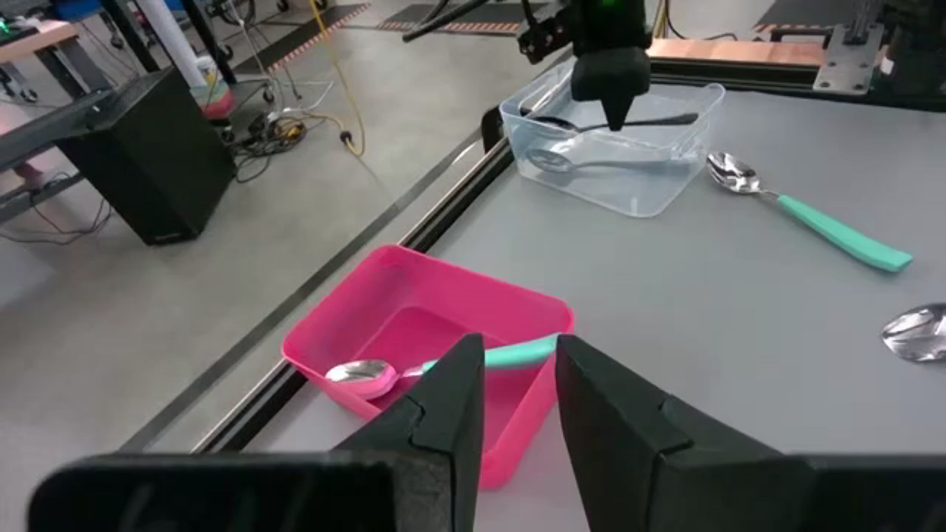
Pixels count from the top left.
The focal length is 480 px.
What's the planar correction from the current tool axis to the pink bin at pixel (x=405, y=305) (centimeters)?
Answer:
Left: 7.6 cm / down: 12.2 cm
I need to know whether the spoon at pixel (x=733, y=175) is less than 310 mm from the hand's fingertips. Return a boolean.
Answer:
False
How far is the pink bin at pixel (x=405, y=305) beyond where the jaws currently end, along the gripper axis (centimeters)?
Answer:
About 30.1 cm
